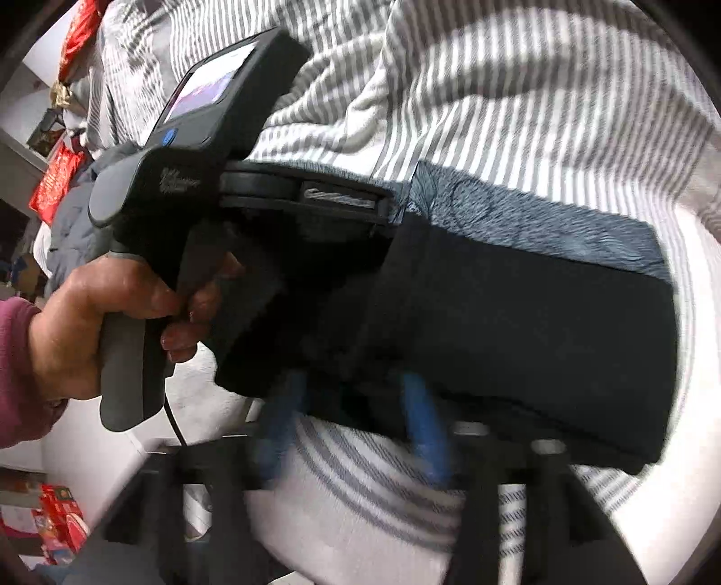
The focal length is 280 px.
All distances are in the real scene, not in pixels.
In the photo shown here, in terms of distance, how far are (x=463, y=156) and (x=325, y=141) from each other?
0.520 feet

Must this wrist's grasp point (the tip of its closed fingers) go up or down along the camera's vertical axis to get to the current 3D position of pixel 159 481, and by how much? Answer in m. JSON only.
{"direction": "down", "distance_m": 0.020}

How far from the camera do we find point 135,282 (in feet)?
0.269

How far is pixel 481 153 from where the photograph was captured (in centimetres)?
22.1

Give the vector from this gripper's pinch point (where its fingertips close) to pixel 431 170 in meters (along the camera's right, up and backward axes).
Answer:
(0.045, 0.119, -0.020)

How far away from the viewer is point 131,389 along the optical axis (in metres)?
0.094

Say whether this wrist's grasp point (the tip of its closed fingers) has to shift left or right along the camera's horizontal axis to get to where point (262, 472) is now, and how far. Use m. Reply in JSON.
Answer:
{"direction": "left", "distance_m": 0.030}

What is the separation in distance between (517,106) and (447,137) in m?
0.084

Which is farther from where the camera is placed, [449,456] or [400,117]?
[400,117]

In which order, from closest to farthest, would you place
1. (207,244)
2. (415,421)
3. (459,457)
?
(459,457)
(415,421)
(207,244)

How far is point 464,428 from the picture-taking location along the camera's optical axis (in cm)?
8.1

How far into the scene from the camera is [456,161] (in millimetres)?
228

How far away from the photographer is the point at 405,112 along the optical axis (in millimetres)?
247

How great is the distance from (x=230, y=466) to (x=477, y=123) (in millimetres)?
316

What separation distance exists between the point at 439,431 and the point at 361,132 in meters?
0.304

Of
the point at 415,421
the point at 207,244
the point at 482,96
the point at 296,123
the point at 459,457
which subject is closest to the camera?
the point at 459,457

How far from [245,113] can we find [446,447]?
0.142m

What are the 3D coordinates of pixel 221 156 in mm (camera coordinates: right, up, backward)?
(-49, 56, -83)

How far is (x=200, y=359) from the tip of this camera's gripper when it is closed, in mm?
164

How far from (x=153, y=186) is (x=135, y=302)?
47 millimetres

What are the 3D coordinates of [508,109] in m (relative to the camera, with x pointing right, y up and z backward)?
(0.149, 0.194, -0.189)

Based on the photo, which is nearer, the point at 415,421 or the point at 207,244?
the point at 415,421

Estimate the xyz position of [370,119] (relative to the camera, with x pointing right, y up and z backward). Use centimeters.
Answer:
(1.6, 20.9, -25.9)

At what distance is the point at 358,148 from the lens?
0.946ft

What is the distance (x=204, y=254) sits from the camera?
117 millimetres

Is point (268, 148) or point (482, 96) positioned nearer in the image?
point (482, 96)

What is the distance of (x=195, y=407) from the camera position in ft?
0.667
